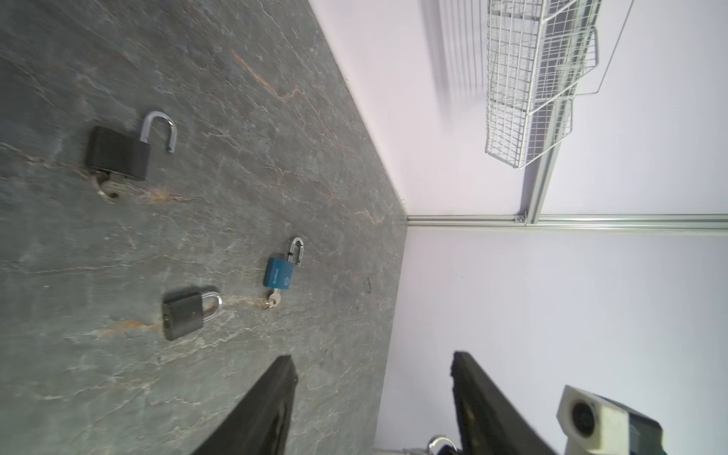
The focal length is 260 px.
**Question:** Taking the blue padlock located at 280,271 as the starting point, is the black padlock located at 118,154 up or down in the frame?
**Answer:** Up.

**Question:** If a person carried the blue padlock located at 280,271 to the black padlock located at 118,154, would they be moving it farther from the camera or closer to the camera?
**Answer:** Closer.

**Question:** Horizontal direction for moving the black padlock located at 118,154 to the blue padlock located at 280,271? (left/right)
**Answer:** Right.

